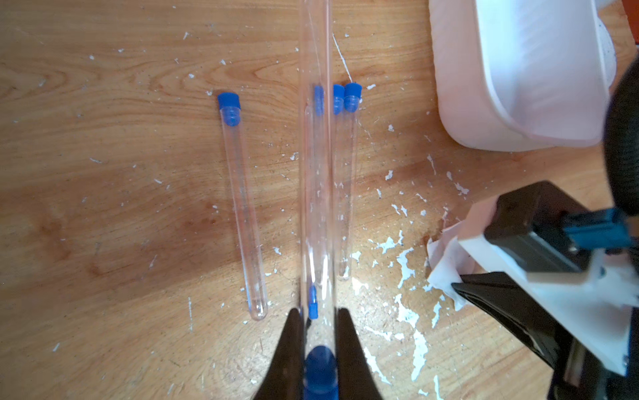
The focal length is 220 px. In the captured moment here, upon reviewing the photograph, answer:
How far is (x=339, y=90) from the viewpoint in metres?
0.198

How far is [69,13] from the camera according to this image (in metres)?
0.158

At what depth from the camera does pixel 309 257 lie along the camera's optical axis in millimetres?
183

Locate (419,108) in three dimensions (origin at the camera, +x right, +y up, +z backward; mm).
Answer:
(102, 84, -237)

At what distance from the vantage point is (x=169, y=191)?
0.538 feet

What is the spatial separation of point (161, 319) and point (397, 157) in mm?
228

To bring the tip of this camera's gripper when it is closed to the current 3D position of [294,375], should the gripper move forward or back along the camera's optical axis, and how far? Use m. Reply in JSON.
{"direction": "back", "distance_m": 0.031}

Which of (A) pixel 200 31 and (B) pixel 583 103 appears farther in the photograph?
(B) pixel 583 103

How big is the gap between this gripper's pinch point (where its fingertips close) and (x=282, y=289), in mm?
92

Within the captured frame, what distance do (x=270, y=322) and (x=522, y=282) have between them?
0.168m

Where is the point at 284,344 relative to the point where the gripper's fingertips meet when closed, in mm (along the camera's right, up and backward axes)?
(-13, 4, 21)

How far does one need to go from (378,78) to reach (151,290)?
0.255 m

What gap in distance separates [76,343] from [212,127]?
15.8cm

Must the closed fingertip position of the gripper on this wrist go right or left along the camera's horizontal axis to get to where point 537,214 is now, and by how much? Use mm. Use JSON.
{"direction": "right", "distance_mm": 105}

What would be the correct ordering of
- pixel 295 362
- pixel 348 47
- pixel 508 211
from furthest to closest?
pixel 348 47 → pixel 508 211 → pixel 295 362

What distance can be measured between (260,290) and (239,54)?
182mm

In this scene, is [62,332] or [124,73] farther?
[124,73]

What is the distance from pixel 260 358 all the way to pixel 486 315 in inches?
8.86

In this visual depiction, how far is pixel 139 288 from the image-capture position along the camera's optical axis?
153 millimetres

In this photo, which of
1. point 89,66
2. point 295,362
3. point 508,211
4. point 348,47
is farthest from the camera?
point 348,47

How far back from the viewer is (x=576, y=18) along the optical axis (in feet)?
0.771

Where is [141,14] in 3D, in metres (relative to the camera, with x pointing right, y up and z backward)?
(-0.139, 0.128, -0.171)

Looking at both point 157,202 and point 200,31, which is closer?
point 157,202

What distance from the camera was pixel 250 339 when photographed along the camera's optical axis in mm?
168

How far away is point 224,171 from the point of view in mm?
176

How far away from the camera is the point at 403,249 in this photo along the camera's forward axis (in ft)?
0.698

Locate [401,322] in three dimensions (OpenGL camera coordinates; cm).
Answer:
(7.2, -11.0, -20.4)
